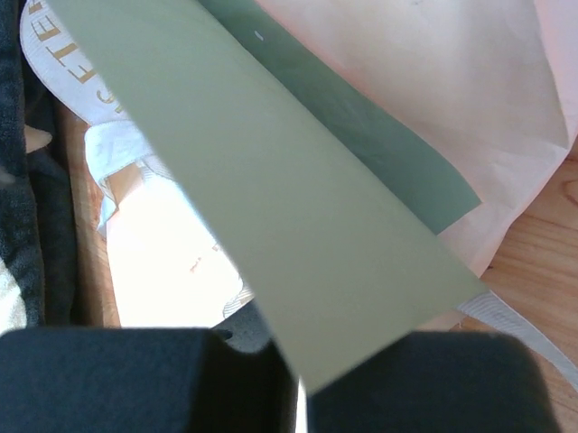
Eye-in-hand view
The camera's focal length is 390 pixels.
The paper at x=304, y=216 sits 7.0 cm from the camera.
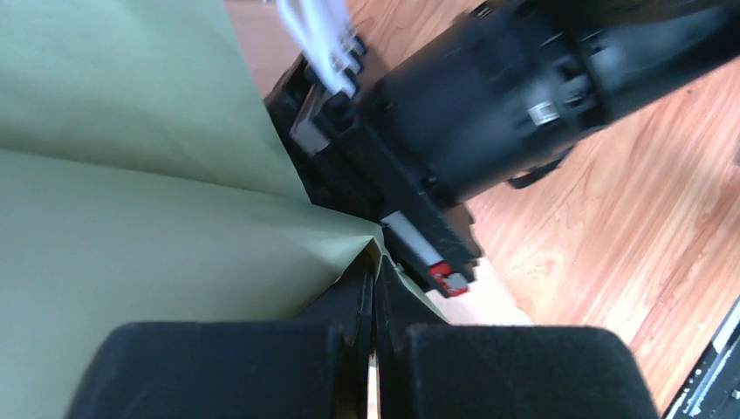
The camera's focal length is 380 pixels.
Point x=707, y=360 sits 31.8 cm from the camera.
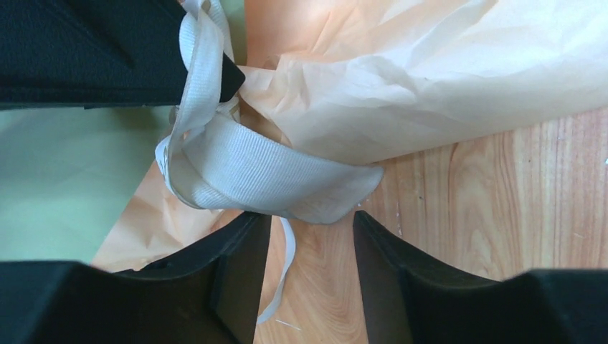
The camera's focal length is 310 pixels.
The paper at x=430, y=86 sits 8.9 cm from the camera.
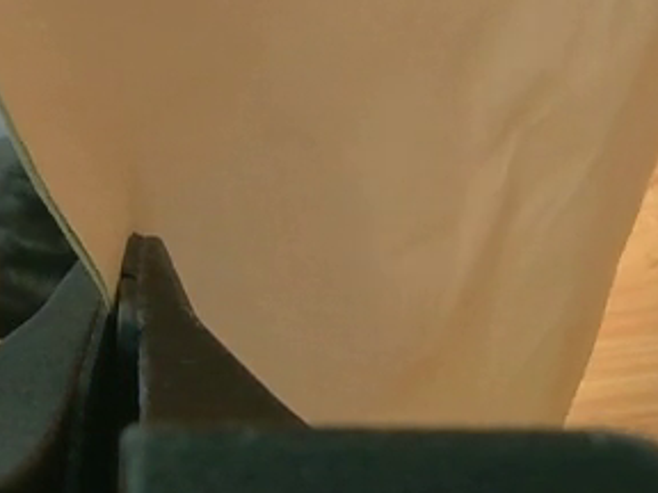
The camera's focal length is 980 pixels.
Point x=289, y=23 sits 15.6 cm from the camera.
